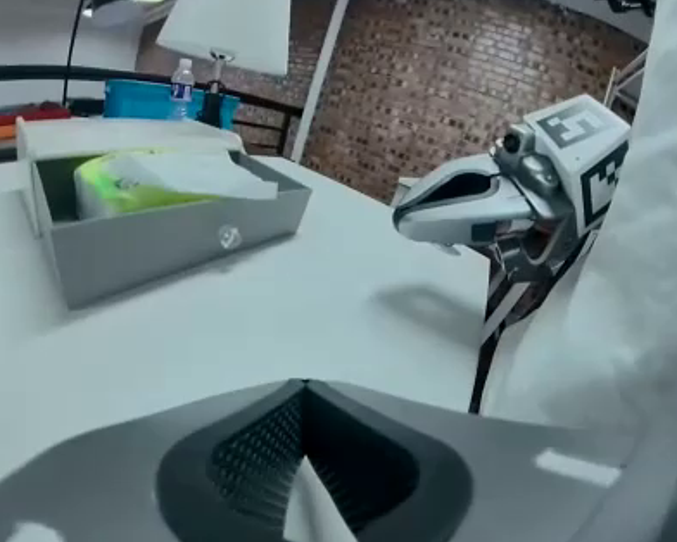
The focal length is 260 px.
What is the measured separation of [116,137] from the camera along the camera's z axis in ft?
0.586

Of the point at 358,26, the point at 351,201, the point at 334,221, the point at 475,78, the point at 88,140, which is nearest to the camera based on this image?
the point at 88,140

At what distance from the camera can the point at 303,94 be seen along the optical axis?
227.2 cm

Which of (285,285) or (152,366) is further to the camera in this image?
(285,285)

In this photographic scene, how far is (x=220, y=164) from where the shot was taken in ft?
0.619

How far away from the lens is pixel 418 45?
164.3 cm

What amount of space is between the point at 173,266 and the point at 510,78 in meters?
2.297

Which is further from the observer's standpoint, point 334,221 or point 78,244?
point 334,221

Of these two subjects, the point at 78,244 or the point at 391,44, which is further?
the point at 391,44

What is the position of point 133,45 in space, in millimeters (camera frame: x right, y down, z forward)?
(-3688, -4193, 2897)

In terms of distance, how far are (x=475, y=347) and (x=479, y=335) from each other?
25mm

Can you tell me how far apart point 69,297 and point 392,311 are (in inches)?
9.27

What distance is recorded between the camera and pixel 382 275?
28.4 centimetres

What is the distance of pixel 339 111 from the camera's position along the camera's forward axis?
2.151 meters

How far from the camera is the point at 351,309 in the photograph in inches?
8.34

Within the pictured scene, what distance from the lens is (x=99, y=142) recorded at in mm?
154

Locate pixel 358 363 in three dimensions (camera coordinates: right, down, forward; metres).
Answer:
(0.013, 0.060, 0.166)

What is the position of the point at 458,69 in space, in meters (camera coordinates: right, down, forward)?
(0.949, -1.477, 1.576)

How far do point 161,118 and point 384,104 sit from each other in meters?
1.891

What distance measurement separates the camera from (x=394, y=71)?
5.920 feet

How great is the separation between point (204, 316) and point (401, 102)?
7.527ft

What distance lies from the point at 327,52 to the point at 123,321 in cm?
278.5

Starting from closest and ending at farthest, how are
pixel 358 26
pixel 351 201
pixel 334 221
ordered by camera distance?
pixel 334 221 < pixel 351 201 < pixel 358 26
